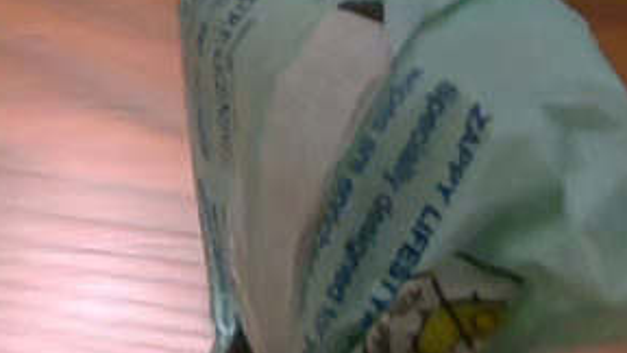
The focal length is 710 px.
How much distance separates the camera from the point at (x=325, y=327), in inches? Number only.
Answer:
2.8
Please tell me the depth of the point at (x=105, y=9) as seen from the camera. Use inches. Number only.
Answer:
5.4
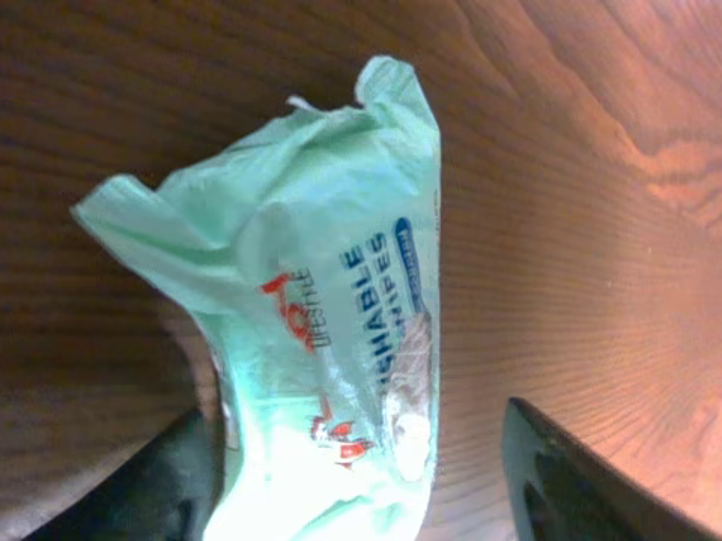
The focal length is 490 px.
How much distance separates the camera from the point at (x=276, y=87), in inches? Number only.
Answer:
3.8
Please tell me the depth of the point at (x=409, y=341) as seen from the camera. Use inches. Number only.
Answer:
3.5
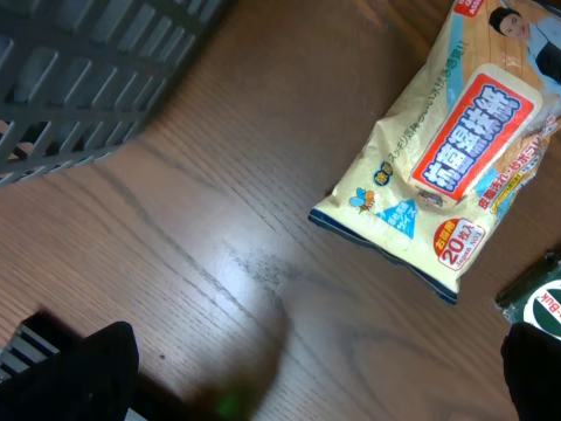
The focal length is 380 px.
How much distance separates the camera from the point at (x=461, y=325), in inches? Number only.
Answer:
12.3
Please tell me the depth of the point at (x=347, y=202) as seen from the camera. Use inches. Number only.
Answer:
11.0
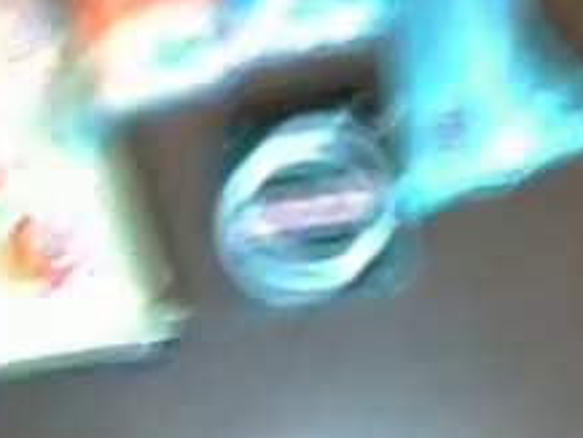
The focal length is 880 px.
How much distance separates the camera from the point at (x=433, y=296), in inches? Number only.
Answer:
13.0
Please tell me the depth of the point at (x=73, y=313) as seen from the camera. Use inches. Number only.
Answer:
11.9
